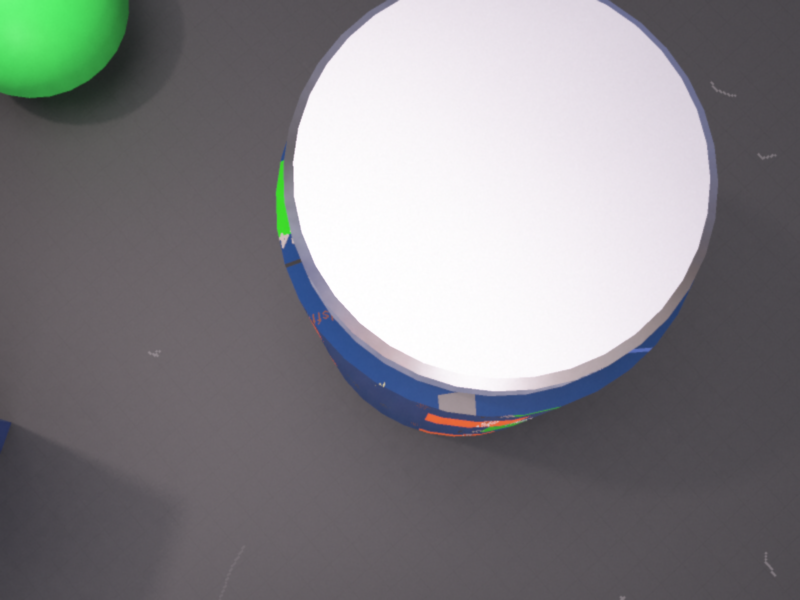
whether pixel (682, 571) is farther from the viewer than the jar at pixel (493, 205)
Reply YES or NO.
YES
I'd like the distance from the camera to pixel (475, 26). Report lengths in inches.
That's 7.2 inches.
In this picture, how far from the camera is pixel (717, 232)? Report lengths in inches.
Its depth is about 12.2 inches.
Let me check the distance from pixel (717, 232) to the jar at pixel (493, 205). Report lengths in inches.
6.1 inches
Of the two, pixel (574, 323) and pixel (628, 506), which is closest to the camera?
Pixel (574, 323) is the nearer one.
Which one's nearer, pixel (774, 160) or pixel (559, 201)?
Pixel (559, 201) is the nearer one.
